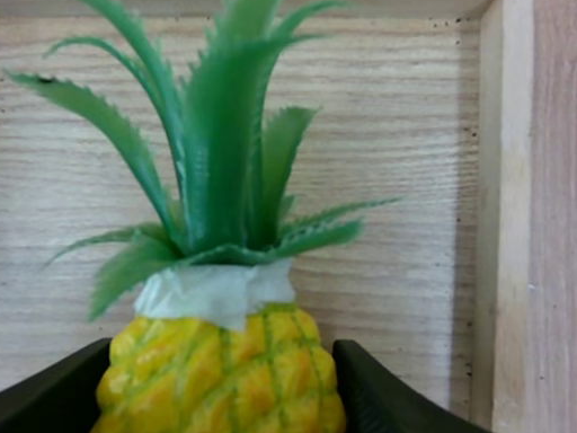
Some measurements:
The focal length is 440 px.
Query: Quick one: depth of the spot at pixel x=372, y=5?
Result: 12.8 centimeters
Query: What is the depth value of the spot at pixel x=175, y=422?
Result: 7.3 centimeters
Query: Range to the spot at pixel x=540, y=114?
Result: 13.9 centimeters
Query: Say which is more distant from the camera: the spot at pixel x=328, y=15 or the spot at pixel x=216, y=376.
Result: The spot at pixel x=328, y=15
